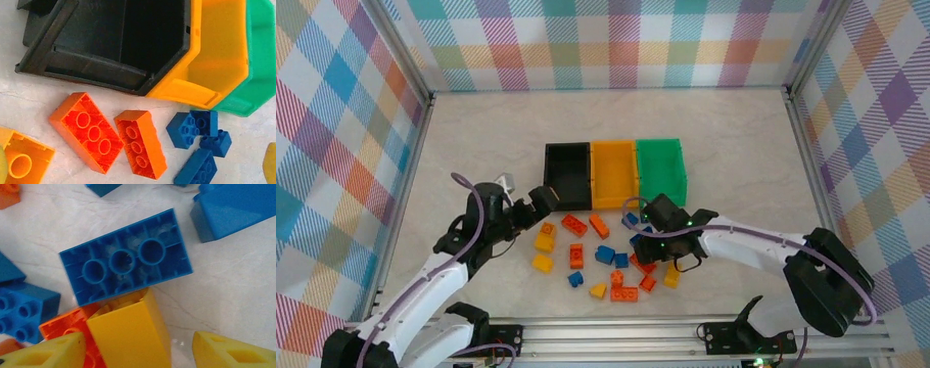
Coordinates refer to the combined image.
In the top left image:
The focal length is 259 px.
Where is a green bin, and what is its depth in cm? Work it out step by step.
Location: (257, 52)
Endpoints: (241, 115), (269, 0)
Span in pixels = √((269 - 241)² + (115 - 0)²) = 118 px
True span ≈ 18.3 cm
Depth = focal length · true span / span in pixels = 259 · 18.3 / 118 = 40.2 cm
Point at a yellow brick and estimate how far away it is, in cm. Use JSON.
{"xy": [18, 163], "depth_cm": 15.2}
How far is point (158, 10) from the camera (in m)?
0.244
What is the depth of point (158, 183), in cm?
28.8
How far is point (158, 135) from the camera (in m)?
0.297
